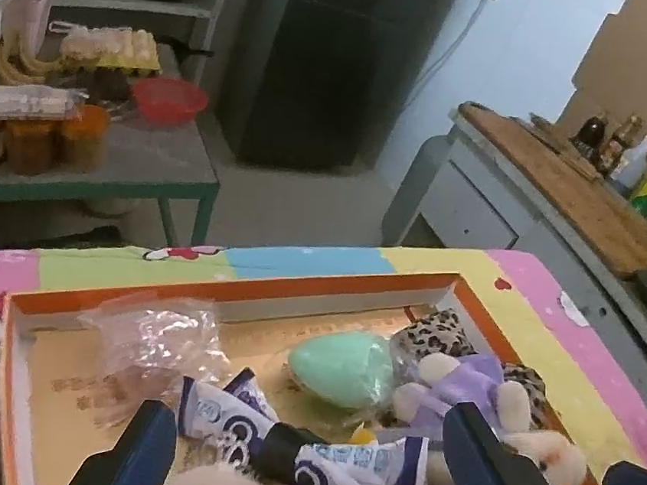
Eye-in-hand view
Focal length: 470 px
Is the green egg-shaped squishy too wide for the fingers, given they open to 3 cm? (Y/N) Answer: Y.
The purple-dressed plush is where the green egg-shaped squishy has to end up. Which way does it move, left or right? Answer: Right.
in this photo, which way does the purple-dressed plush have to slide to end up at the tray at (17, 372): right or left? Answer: Left.
